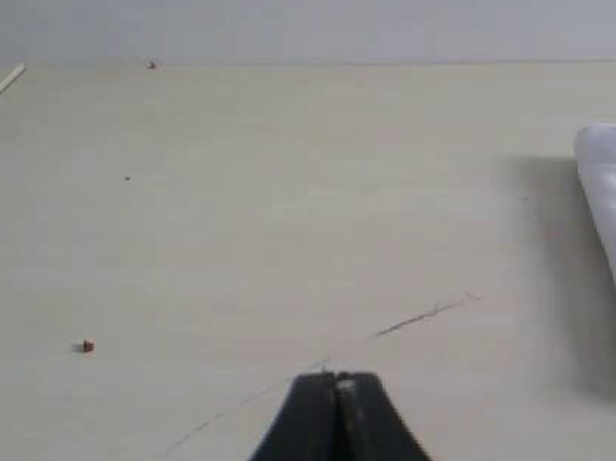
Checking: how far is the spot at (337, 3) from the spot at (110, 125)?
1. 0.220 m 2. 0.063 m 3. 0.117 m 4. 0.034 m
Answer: 1
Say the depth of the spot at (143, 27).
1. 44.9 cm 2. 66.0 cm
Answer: 2
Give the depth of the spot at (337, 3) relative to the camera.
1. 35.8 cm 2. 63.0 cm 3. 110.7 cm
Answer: 2
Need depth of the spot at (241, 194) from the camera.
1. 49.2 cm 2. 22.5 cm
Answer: 1
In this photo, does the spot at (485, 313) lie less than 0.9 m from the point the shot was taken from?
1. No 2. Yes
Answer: 2
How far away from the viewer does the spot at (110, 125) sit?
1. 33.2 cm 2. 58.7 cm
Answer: 2
